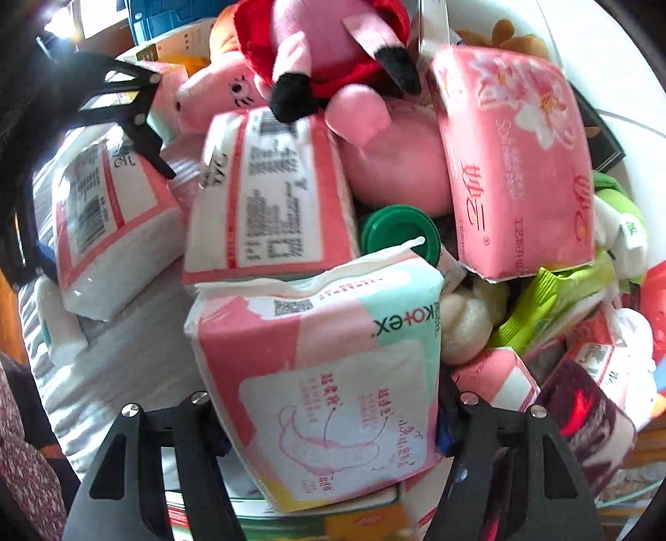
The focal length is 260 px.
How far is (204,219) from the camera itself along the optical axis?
0.100 metres

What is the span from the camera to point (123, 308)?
0.121 m

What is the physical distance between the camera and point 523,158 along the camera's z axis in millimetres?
75

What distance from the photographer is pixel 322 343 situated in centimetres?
6.8

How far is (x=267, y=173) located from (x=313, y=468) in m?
0.126

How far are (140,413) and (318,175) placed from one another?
0.127 meters

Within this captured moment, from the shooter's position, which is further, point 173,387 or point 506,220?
point 173,387

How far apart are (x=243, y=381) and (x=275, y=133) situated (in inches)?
4.82

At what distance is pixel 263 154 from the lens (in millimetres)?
113

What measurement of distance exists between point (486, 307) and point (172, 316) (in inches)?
6.70

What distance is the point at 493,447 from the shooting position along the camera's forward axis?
0.051m

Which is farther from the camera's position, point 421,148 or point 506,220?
point 421,148

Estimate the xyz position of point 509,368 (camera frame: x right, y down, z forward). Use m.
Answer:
(0.087, 0.043, 0.099)

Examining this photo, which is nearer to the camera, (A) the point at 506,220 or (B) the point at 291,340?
(B) the point at 291,340

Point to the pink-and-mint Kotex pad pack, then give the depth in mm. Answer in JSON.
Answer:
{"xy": [321, 391], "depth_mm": 70}

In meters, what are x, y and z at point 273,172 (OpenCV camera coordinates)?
(-0.028, -0.053, 0.113)

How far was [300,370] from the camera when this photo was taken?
6.8 centimetres

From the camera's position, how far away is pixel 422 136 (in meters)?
0.112
